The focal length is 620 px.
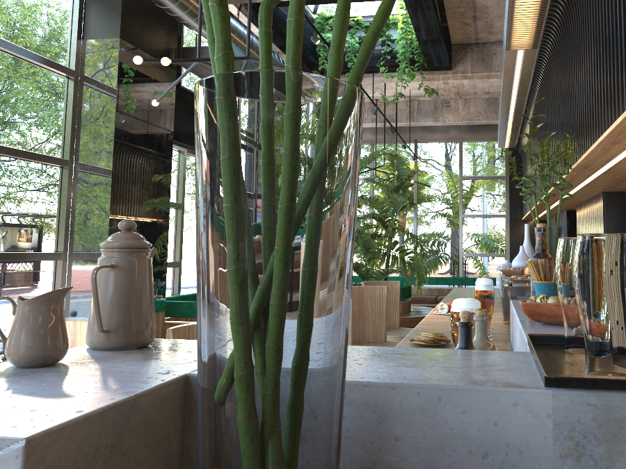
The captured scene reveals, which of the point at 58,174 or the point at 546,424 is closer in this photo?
the point at 546,424

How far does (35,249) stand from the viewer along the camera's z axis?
5474mm

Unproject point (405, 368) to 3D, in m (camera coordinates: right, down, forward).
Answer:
(0.14, 0.21, 0.96)

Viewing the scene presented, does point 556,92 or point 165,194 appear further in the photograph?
point 165,194

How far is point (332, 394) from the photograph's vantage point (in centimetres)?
69

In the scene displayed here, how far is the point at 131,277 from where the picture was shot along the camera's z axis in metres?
1.17

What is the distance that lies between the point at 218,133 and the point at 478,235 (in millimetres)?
12580

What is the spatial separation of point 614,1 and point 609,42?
254mm

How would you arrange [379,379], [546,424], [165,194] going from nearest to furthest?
[546,424] < [379,379] < [165,194]

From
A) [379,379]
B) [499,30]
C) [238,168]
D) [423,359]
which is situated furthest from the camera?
[499,30]

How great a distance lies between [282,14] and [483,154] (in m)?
6.87

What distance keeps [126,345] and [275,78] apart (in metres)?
0.69

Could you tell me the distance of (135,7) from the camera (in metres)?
5.92

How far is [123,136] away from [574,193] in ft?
15.3

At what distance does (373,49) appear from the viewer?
2.36ft

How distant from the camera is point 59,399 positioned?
0.80m

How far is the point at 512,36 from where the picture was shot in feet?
8.34

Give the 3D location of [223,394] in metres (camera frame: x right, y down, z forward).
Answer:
(-0.09, 0.16, 0.67)

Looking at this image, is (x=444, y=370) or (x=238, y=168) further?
(x=444, y=370)

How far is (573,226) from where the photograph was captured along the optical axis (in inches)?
359

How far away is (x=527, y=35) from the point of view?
2.53 metres

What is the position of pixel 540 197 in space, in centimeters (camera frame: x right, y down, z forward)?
(305, -48, 799)

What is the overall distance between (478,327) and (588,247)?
1.58ft
